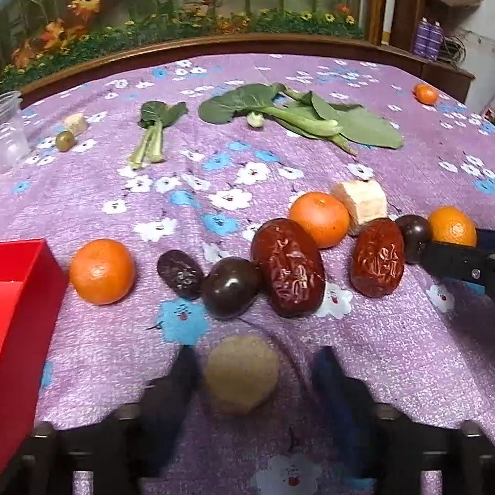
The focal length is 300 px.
Prompt: If a scanner swept across the photo starting from its left edge, which would it reach first, the green olive or the dark brown oval fruit at (x=286, y=255)?
Response: the green olive

Prompt: In OpenGL-style texture coordinates with v = 0 at the bottom of the image, which has the smaller v, the green olive or the dark brown oval fruit at (x=286, y=255)?
Response: the dark brown oval fruit

Prompt: Reading the picture upward from its lower edge, which comes last, the dark brown oval fruit at (x=286, y=255) or the green olive?
Response: the green olive

Prompt: After a pan to centre the green olive that goes twice as far as needed, on which side of centre does the green olive end up, left or right?
Response: right

Prompt: With one ping from a sonar on the camera, would it pick up the echo off the dark brown oval fruit at (x=286, y=255) after the one off the green olive?
Response: no

